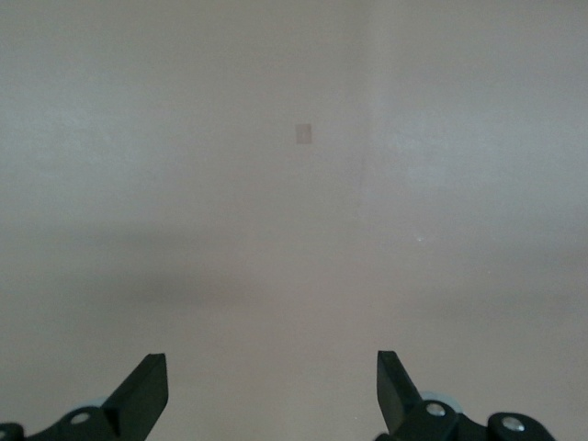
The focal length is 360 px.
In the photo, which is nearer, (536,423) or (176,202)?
(536,423)

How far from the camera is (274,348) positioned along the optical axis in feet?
1.903

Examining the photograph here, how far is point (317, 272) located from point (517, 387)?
39.7 cm

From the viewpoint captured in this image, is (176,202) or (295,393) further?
(295,393)

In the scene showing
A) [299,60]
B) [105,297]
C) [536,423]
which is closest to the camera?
[536,423]

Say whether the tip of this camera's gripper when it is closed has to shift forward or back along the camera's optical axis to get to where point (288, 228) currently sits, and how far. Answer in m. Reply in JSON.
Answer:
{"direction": "forward", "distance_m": 0.392}

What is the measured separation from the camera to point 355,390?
1.943 feet

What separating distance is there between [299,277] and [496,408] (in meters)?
0.408

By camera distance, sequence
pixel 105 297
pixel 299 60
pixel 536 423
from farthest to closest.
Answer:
1. pixel 105 297
2. pixel 299 60
3. pixel 536 423

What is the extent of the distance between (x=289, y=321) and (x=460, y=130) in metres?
0.402

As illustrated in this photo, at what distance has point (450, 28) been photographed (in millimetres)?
527

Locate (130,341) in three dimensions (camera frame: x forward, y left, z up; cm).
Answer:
(57.2, 27.0, -18.9)

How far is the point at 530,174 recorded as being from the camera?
1.824ft

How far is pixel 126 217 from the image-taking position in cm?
54.8

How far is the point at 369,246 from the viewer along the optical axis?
0.563 meters

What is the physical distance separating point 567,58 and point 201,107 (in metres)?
0.558

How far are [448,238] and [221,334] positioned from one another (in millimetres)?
396

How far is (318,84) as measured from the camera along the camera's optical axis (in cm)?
53.1

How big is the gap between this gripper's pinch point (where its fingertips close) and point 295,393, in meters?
0.479

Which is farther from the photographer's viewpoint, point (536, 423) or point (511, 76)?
point (511, 76)

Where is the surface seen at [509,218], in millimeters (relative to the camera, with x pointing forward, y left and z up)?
(564, -339, 10)

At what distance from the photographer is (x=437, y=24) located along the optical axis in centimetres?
52.5

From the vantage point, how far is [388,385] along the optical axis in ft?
0.433

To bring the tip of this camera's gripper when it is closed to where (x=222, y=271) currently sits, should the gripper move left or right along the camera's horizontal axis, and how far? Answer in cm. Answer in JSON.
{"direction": "left", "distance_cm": 10.6}

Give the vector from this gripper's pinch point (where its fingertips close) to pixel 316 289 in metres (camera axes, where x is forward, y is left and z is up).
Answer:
(0.406, -0.042, -0.042)

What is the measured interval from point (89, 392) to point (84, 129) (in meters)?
0.424

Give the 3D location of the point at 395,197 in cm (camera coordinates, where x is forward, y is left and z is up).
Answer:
(55.5, -15.4, 4.1)
